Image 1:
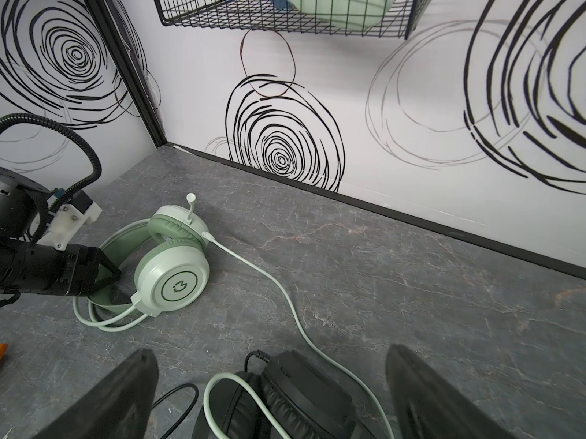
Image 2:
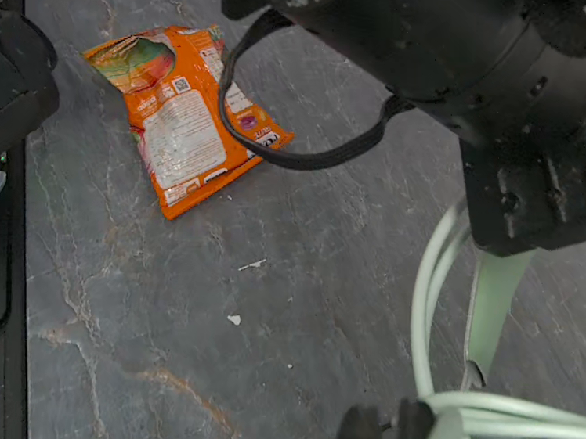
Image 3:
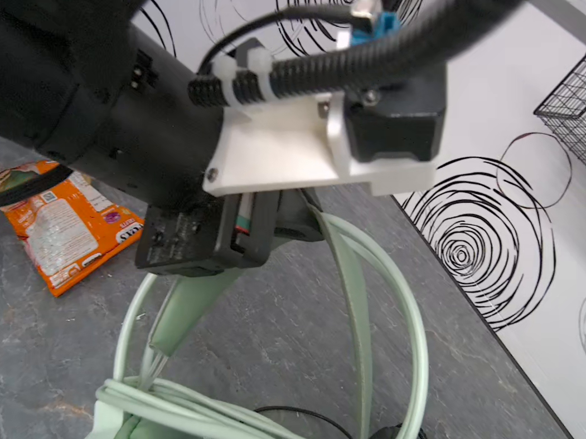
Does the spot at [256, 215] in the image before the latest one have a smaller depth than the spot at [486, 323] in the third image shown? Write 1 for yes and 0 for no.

1

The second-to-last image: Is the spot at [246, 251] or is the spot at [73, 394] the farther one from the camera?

The spot at [246, 251].

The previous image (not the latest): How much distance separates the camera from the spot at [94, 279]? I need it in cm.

Around 41.8 centimetres.

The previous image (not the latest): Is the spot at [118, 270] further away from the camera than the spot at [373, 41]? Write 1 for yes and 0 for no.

1

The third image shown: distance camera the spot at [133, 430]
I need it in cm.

Around 17.8 centimetres.

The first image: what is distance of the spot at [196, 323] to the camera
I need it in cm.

Around 35.9 centimetres.

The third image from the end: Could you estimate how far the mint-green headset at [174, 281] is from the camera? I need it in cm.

Around 32.9 centimetres.

